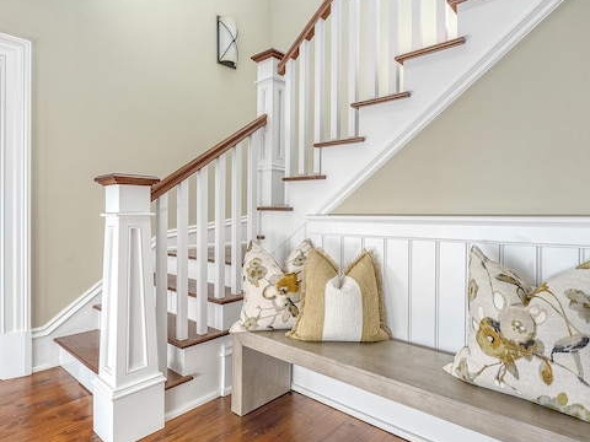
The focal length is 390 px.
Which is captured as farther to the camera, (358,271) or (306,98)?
(306,98)

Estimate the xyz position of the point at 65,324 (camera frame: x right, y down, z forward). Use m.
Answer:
(-1.45, 0.66, 2.53)

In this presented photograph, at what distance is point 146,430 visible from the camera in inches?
67.7

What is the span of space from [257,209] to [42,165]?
4.41 feet

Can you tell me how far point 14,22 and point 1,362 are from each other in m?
1.96

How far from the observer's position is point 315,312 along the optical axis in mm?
1702

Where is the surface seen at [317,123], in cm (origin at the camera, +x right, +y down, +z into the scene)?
(13, -54, 213)

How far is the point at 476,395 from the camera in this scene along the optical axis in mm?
1186

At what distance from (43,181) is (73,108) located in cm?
51

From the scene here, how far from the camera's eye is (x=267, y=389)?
1.99m

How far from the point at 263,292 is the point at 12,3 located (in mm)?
2235

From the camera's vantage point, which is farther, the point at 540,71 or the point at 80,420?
the point at 80,420

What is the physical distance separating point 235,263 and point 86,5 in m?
2.01

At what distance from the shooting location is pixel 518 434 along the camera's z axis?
1047mm

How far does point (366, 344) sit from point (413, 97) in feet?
3.63

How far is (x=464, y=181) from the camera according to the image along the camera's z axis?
1580mm

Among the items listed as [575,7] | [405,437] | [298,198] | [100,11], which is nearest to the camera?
[575,7]

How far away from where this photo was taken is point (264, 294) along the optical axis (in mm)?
1871

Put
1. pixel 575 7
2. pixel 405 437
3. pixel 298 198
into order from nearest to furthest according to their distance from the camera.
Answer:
pixel 575 7
pixel 405 437
pixel 298 198

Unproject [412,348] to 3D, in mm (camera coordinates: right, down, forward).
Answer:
(495, 533, 1597)

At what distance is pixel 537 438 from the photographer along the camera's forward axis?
101 centimetres

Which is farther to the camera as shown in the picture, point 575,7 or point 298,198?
point 298,198

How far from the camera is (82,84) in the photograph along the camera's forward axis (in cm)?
262
